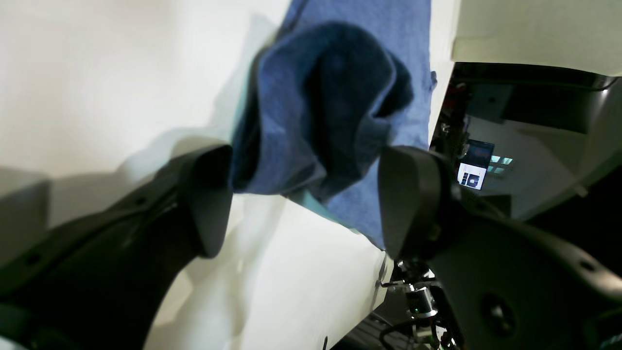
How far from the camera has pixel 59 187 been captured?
69 millimetres

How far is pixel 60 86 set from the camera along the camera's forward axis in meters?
0.063

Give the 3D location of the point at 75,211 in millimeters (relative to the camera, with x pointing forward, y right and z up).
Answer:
(74, -69, -10)

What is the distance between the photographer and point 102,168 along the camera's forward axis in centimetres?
7.6

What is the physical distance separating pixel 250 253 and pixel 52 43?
117 millimetres

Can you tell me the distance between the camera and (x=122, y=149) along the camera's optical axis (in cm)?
7.9

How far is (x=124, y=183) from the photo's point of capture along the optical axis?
0.083 meters

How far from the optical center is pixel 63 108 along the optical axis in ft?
0.214

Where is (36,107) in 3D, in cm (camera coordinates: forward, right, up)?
(6.1, -6.6, 1.7)

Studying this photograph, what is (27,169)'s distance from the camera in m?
0.063

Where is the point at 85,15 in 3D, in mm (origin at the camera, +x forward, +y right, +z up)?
(64, -57, 40)

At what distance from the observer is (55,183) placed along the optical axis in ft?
0.225

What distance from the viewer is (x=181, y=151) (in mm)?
95

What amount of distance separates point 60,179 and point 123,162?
0.051ft

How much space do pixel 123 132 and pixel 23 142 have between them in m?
0.021
